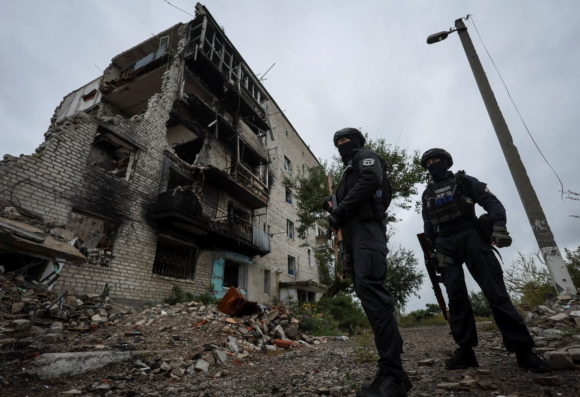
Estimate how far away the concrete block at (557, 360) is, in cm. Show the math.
Edges: (545, 360), (572, 360)
Real size ≈ 17.1 cm
Size in the image = 572 - 545 = 27 px
Focal length ≈ 270 px
Depth = focal length × real size / size in the image = 270 × 17.1 / 27 = 171.0 cm
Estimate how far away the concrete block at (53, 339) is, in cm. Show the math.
Edges: (44, 339), (60, 338)
Real size ≈ 20.6 cm
Size in the image = √((60 - 44)² + (339 - 338)²) = 16 px
Depth = focal length × real size / size in the image = 270 × 20.6 / 16 = 347.6 cm
